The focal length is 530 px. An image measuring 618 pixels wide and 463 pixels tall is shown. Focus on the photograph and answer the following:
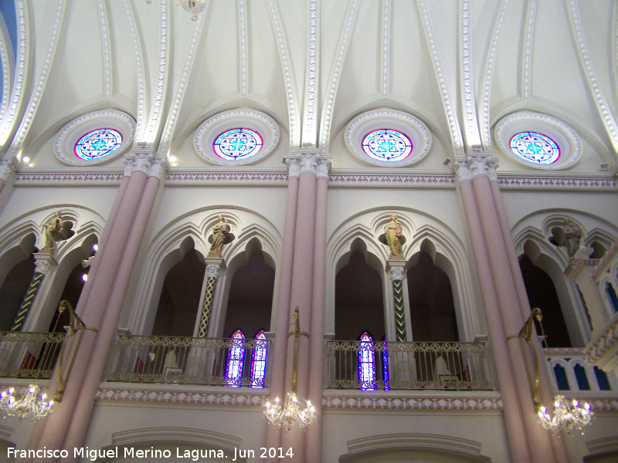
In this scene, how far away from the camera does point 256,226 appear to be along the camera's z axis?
498 inches

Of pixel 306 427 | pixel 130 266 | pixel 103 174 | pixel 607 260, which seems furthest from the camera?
pixel 103 174

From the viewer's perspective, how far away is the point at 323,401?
9.34 metres

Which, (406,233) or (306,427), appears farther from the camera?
(406,233)

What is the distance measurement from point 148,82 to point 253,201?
475 centimetres

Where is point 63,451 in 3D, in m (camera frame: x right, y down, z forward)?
(-4.01, 3.59, 8.73)

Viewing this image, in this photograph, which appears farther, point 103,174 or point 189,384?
point 103,174

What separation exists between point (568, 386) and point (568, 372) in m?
0.27

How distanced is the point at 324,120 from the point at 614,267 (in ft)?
27.9

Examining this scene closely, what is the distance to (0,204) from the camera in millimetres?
13000

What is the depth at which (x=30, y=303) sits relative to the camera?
452 inches

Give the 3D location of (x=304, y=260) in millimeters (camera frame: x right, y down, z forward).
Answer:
(-86, 589, 10852)

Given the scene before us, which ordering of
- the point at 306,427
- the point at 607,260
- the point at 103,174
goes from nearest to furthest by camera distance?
the point at 607,260
the point at 306,427
the point at 103,174

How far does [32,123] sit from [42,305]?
5.76 meters

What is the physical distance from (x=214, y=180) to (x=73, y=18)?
632cm

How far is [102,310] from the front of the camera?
10328 millimetres

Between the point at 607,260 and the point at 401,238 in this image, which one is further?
the point at 401,238

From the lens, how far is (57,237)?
42.0ft

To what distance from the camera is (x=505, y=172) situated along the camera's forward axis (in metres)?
13.1

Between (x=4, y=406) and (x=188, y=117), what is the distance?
344 inches

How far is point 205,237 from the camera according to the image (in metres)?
12.7

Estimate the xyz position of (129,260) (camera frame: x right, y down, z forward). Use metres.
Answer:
(-3.77, 0.61, 11.20)

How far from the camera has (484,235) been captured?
11328 mm
